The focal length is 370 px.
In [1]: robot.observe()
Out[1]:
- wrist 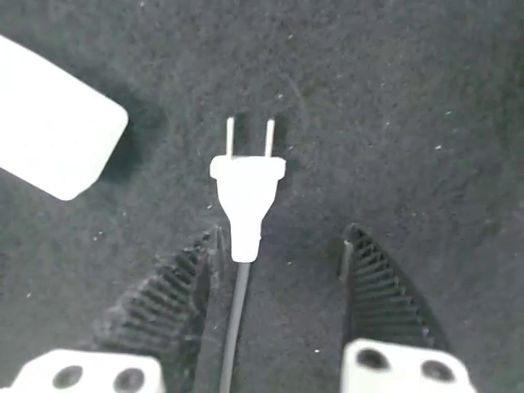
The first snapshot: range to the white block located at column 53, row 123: 0.11 meters
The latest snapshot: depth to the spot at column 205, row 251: 0.11 meters
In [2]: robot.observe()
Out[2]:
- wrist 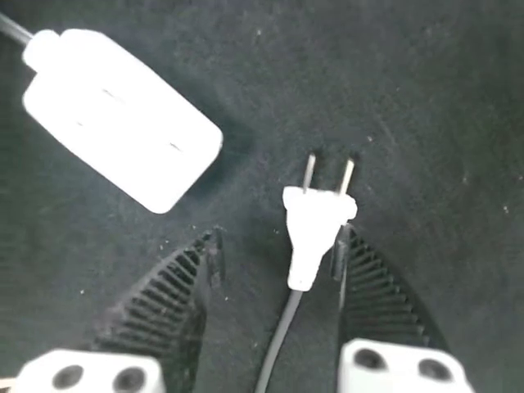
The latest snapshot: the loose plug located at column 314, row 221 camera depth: 0.13 meters
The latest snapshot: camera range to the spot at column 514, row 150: 0.13 meters
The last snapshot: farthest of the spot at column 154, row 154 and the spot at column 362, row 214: the spot at column 362, row 214
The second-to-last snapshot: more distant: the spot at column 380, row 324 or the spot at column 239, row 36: the spot at column 239, row 36
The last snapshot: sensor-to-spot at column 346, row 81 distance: 0.12 meters
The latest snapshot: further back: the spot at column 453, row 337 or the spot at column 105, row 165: the spot at column 453, row 337
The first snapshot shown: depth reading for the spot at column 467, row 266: 0.15 meters
